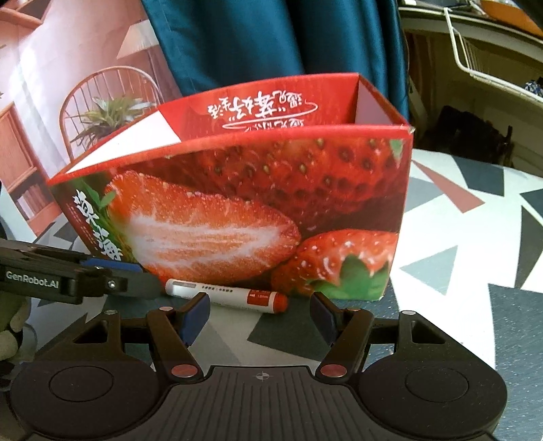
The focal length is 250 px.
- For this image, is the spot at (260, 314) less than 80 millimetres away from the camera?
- no
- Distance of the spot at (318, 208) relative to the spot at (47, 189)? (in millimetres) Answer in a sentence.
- The actual distance between the spot at (47, 189) and the spot at (318, 208) is close to 1048 millimetres.
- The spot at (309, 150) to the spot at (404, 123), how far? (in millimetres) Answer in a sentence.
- The estimated distance from the spot at (404, 123) to the spot at (309, 150) is 51 millimetres.
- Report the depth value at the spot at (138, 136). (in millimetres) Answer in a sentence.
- Looking through the camera, the spot at (138, 136) is about 304 millimetres away.
